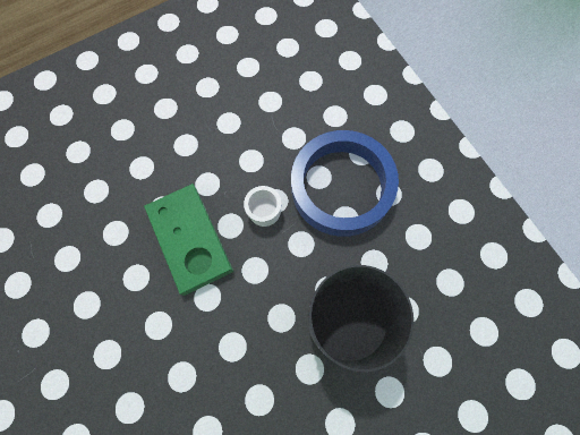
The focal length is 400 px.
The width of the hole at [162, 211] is 0.009 metres.
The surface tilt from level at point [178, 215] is 0°.
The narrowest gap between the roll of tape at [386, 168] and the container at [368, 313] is 0.041 metres.
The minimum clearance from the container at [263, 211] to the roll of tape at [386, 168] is 0.013 metres.
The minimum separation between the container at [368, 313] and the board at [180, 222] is 0.076 metres.
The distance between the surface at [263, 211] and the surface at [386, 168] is 0.122 metres.
